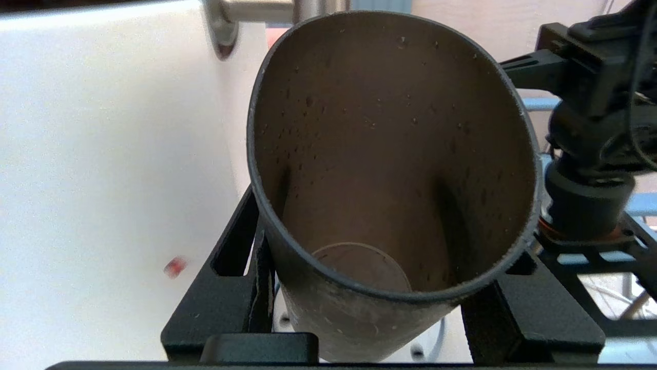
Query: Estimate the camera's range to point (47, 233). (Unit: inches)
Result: 5.4
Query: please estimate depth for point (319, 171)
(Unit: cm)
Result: 15.8
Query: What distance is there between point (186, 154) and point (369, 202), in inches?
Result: 3.6
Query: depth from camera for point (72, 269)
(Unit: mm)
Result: 149
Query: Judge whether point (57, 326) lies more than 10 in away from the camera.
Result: No
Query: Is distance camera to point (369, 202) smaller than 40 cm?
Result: Yes
